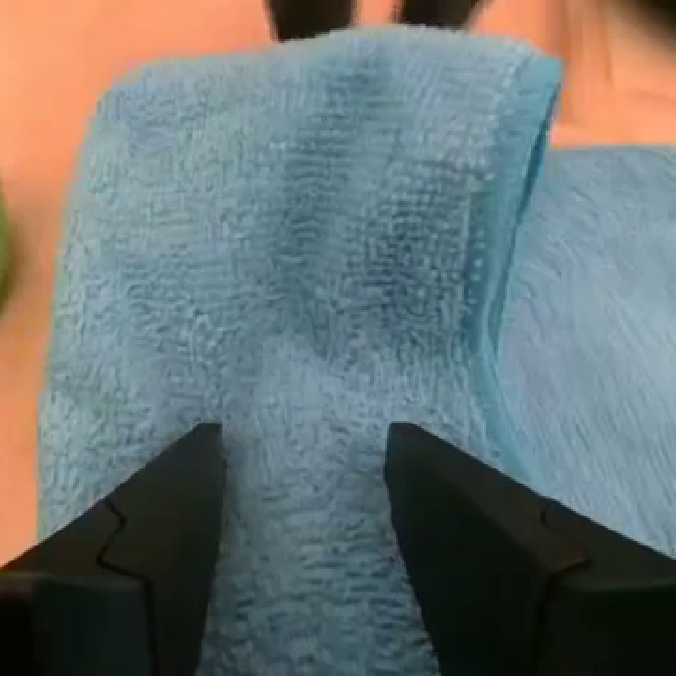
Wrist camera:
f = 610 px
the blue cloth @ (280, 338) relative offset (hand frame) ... Left by 6 mm; up by 16 mm; forward by 11 mm.
